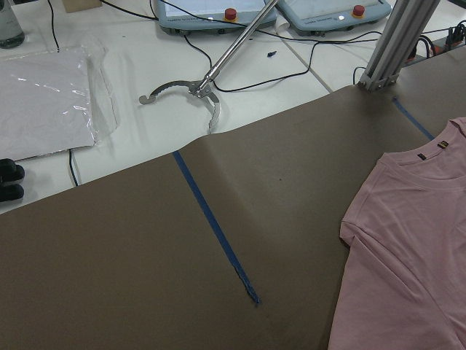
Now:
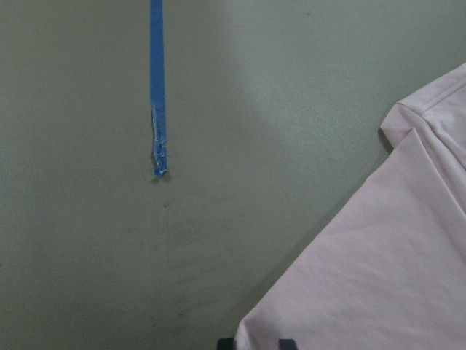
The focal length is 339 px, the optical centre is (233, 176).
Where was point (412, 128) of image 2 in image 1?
[354, 235]
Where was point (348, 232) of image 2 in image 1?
[347, 297]
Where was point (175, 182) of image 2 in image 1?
[265, 303]
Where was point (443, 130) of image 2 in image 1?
[366, 227]
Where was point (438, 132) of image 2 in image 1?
[365, 230]
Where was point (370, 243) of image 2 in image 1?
[358, 298]
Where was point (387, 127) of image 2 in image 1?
[343, 236]
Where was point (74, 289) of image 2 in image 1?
out of view
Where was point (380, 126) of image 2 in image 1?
[339, 236]
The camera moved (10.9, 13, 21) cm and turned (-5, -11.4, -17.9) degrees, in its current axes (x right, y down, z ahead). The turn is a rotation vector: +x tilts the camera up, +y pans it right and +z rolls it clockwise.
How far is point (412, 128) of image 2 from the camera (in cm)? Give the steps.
In image 1: (354, 235)
Lens distortion: small
With the camera's turn undone = (354, 235) rotated by (5, 11.4, 17.9) degrees = (411, 257)
Disparity in y = 257 - 128 = 129 px
Pixels from centre = 257 - 176 = 81 px
Depth = (focal length · move down - pixels from centre · move ahead) / disparity = (339 · 13 - 81 · 21) / 129 = (4407 - 1701) / 129 = 2706 / 129 = 21.0 cm
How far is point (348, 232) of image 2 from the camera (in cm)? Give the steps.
In image 1: (347, 297)
Lens distortion: small
With the camera's turn undone = (347, 297) rotated by (5, 11.4, 17.9) degrees = (380, 314)
Disparity in y = 314 - 232 = 82 px
Pixels from centre = 314 - 176 = 138 px
Depth = (focal length · move down - pixels from centre · move ahead) / disparity = (339 · 13 - 138 · 21) / 82 = (4407 - 2898) / 82 = 1509 / 82 = 18.4 cm
